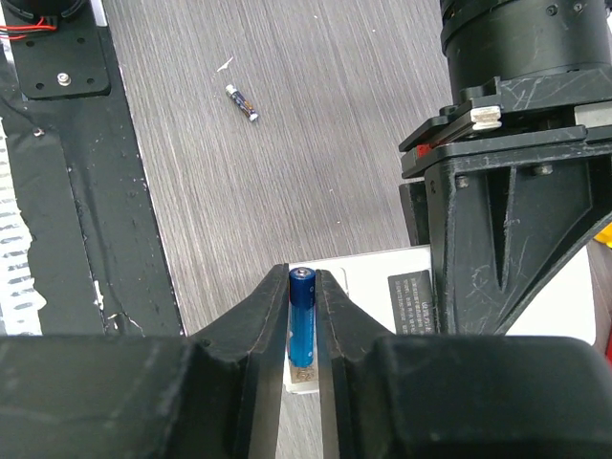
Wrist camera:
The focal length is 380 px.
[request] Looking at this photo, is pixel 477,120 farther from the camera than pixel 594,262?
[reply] No.
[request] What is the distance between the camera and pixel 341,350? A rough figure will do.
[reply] 7 centimeters or so.
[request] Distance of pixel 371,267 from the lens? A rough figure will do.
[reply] Estimated at 15 centimeters.
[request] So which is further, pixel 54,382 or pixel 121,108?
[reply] That's pixel 121,108.
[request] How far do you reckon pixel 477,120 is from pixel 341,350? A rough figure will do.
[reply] Best guess: 9 centimeters.
